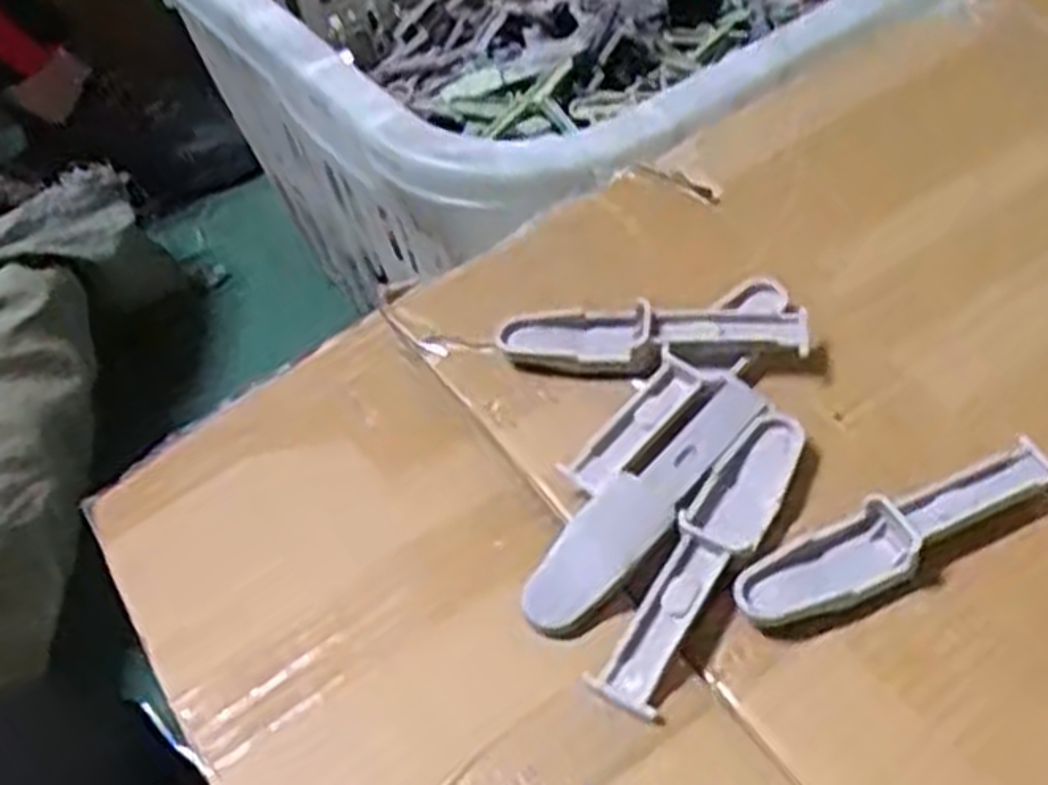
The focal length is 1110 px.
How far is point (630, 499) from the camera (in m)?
0.328
